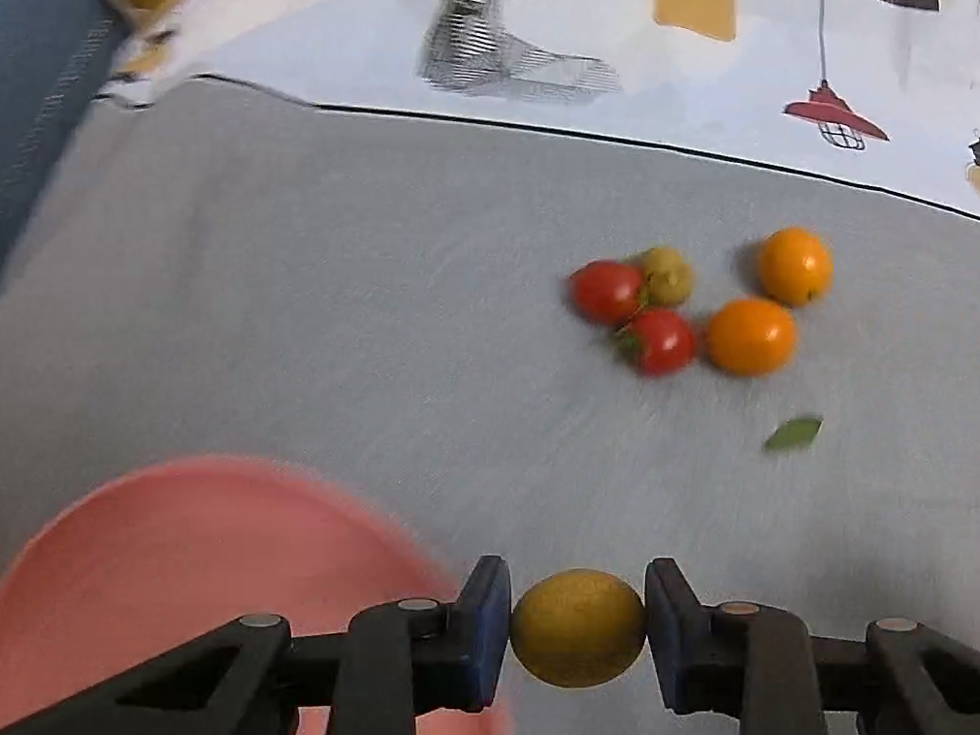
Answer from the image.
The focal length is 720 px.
Prompt: What's the actual width across the orange fruit located at 748,335?
Response: ~0.043 m

Prompt: Estimate the distance that separates the green fruit located at 668,274 and the pink bowl located at 188,546.
Response: ~0.236 m

Prompt: Which object lies further away from the lens, the pink bowl located at 188,546 or the green fruit located at 668,274?
Response: The green fruit

